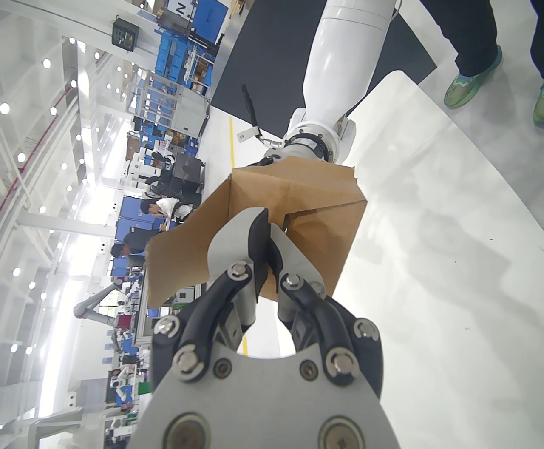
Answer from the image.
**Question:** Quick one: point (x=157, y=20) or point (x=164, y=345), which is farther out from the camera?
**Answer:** Point (x=157, y=20).

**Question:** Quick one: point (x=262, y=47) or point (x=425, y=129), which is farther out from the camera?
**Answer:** Point (x=262, y=47).

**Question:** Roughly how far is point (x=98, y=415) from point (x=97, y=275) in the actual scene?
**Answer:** 3.50 meters.

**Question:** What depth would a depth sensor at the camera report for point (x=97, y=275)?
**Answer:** 5.22 meters.

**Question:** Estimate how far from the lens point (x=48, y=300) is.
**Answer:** 4.60 meters.

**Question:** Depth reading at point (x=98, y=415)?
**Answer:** 4.54 meters.

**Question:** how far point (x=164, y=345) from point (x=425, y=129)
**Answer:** 0.48 meters.

